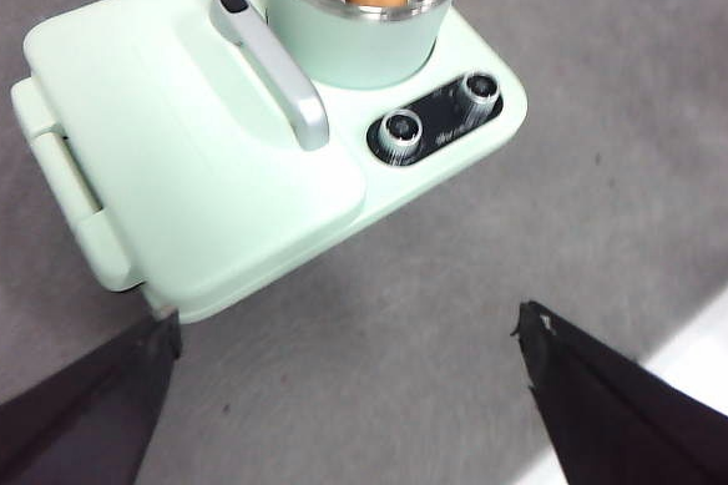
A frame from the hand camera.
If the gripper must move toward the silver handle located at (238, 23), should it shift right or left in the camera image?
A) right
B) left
B
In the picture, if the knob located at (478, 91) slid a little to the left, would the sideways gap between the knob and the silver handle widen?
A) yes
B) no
B
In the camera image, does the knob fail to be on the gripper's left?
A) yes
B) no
A
